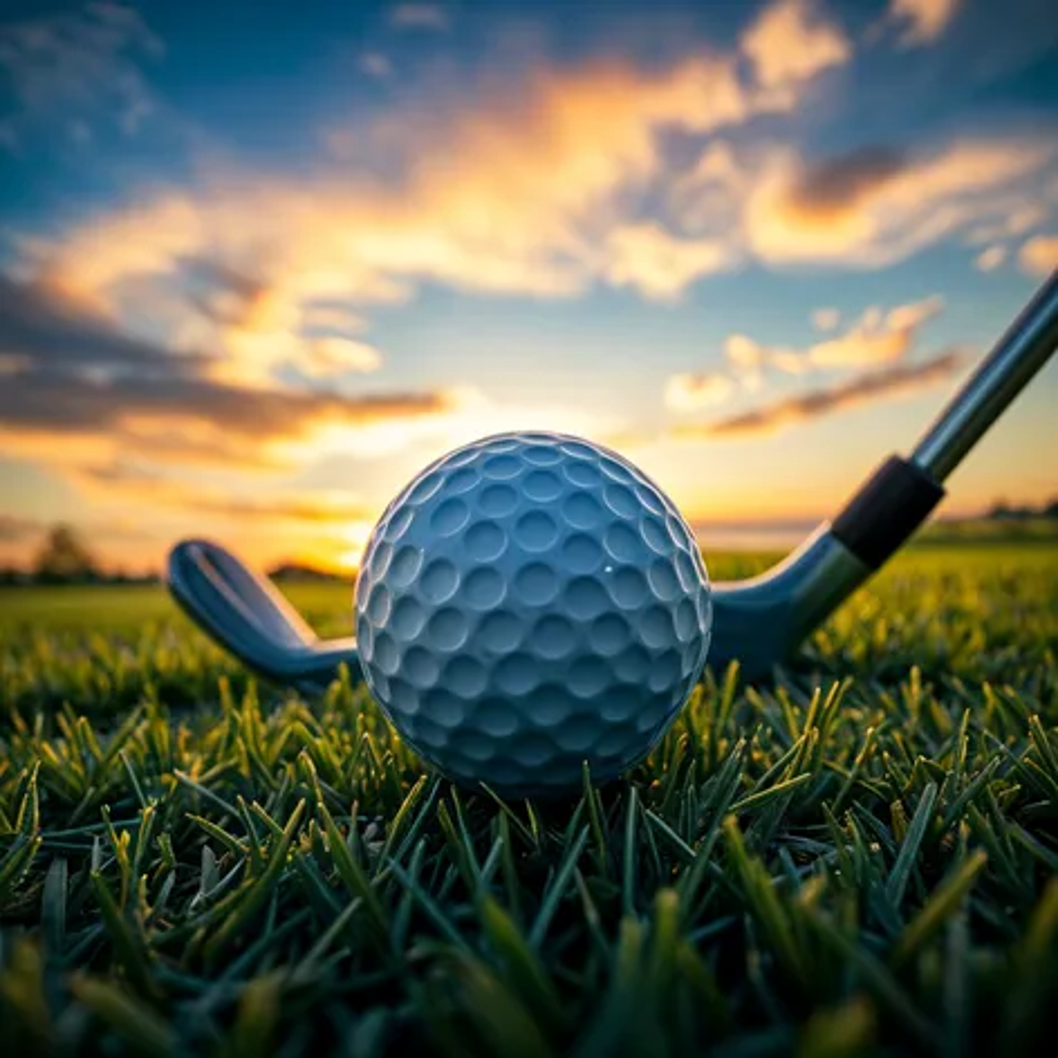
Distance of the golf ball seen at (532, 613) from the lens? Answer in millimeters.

129 mm from the camera.

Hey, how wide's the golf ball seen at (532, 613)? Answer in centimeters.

Close to 4.1 cm.

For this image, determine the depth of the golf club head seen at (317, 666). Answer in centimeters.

I'd say 19.1 cm.

